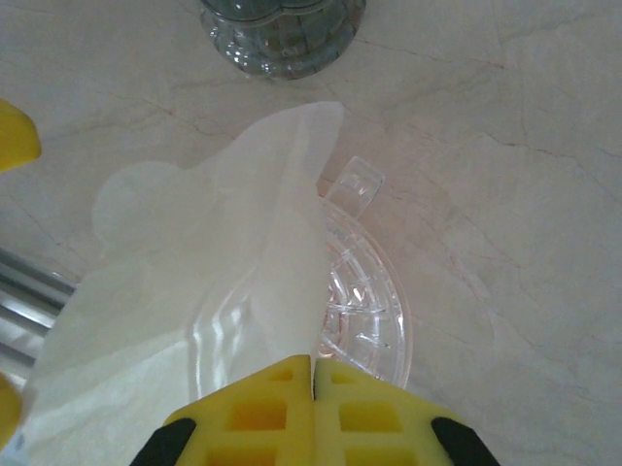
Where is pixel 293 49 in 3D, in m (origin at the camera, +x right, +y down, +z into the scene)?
(-0.008, -0.111, 0.228)

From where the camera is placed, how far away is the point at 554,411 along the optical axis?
29.4 centimetres

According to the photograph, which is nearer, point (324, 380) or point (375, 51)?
point (324, 380)

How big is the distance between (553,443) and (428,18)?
0.334 metres

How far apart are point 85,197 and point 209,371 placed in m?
0.164

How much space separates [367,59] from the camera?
0.266 metres

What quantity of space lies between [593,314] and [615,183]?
0.318ft

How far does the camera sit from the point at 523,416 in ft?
0.968

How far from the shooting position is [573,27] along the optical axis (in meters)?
0.259

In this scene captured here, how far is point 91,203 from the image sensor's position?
0.286 m

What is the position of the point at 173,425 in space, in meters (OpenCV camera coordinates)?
(-0.022, 0.031, 0.062)

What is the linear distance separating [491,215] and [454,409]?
0.504ft

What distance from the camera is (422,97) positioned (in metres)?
0.268

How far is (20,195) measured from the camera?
287 millimetres

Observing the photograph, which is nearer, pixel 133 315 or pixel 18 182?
pixel 133 315

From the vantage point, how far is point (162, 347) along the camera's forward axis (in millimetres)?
241

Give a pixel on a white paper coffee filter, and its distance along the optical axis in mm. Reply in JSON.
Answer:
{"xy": [224, 271], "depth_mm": 243}

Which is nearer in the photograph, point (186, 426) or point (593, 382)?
point (186, 426)

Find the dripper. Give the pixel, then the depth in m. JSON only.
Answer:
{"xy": [363, 301], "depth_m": 0.279}
